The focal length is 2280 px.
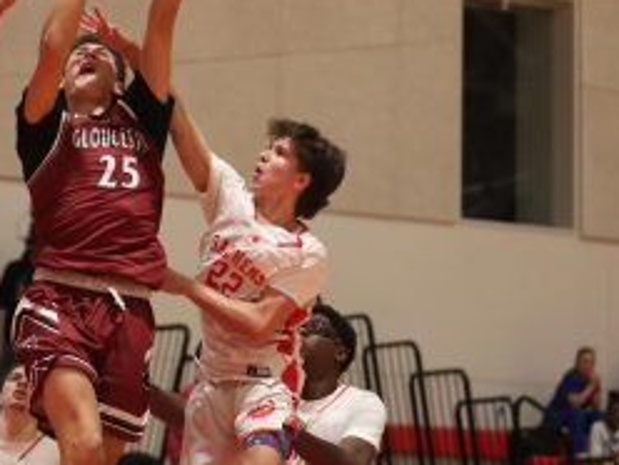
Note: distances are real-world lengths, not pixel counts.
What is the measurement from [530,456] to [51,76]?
39.5 ft

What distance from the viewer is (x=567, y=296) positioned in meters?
21.7

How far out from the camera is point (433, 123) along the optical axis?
69.3 ft

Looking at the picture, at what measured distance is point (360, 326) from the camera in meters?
20.5

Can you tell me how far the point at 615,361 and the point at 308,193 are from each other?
1290 centimetres

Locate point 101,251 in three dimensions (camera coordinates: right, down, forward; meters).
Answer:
(-0.76, 0.07, 8.29)

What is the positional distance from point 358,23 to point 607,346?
12.9 feet

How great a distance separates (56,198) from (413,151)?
503 inches

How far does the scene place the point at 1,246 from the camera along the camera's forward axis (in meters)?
18.8

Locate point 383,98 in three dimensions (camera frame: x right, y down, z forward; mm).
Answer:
(670, -1219, 20883)

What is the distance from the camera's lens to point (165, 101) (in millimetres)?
8553

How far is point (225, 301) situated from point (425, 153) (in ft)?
40.8

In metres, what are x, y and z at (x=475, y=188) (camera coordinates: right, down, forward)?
(1.58, -0.42, 21.94)

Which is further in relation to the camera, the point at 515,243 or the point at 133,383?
the point at 515,243

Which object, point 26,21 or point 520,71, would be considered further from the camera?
point 520,71

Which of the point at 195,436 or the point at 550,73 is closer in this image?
the point at 195,436

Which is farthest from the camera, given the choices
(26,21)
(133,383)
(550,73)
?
(550,73)

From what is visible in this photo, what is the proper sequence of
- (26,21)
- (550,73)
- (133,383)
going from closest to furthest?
(133,383)
(26,21)
(550,73)

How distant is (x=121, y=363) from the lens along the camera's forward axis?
27.2 ft

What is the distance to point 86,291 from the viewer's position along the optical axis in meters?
8.30

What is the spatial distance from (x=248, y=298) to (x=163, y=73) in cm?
101

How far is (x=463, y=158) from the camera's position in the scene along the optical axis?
71.4 feet

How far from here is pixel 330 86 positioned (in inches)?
812
